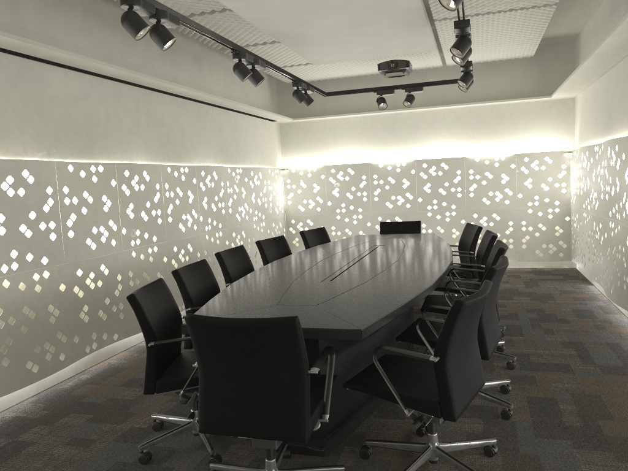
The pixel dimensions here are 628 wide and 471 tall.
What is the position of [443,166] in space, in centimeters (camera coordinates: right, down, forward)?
(161, -86, 675)

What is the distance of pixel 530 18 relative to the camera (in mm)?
4652

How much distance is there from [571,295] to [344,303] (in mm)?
3622

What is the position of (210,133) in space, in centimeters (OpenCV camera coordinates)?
(-105, -104, 554)

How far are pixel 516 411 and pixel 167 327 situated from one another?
5.79 feet

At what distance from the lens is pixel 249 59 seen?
3.63 meters

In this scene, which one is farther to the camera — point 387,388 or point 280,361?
point 387,388

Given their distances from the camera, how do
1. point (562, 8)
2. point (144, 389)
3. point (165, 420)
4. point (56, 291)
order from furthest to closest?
1. point (562, 8)
2. point (56, 291)
3. point (165, 420)
4. point (144, 389)

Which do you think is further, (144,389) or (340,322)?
(144,389)

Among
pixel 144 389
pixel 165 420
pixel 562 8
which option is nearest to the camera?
pixel 144 389

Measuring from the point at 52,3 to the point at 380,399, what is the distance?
10.4 ft

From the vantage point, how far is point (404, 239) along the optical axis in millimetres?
4747

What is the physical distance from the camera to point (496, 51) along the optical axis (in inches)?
231

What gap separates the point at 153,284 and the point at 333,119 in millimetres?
5066

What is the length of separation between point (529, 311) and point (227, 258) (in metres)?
2.65

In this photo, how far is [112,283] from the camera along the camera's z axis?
3.91m

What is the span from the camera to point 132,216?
14.0 ft

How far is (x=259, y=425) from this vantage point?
1.89m

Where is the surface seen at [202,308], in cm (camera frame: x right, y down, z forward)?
(-50, 33, 244)

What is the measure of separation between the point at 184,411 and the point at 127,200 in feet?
6.00

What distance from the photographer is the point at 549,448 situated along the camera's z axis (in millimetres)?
2338

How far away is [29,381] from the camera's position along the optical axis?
3.15 m
